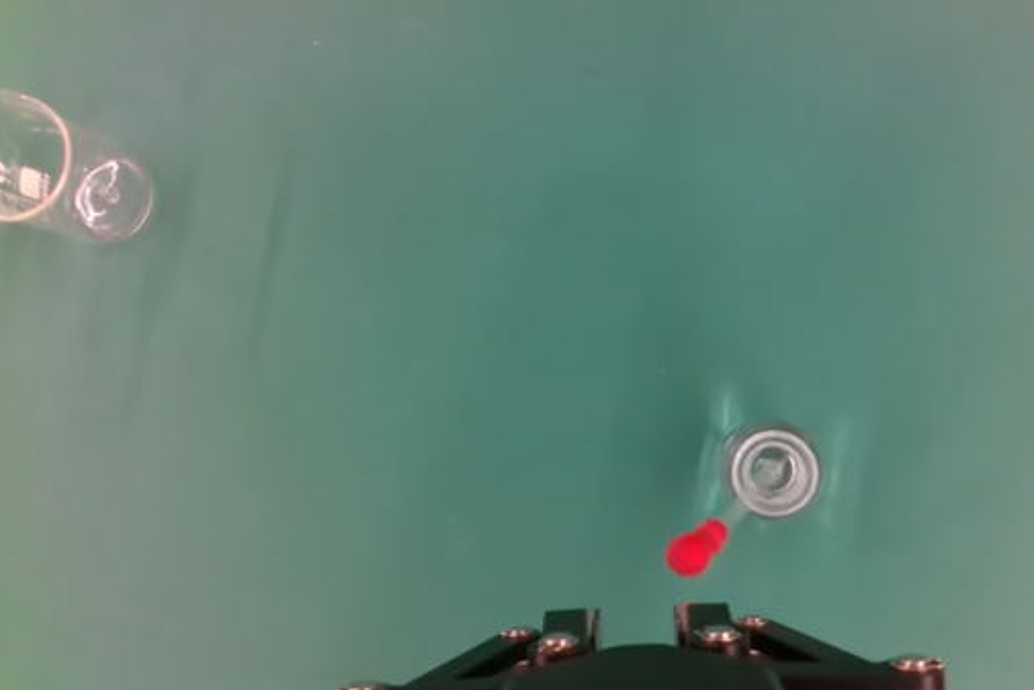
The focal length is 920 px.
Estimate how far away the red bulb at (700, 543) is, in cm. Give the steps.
Physical span ≈ 3.4 cm
Endpoints: (673, 571), (721, 523)
Span in pixels = √((721 − 673)² + (571 − 523)²) = 68 px
Depth = focal length × physical span / span in pixels = 920 × 3.4 / 68 = 46.0 cm
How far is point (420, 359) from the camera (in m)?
0.48
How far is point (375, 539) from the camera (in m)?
0.48
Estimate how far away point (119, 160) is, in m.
0.50
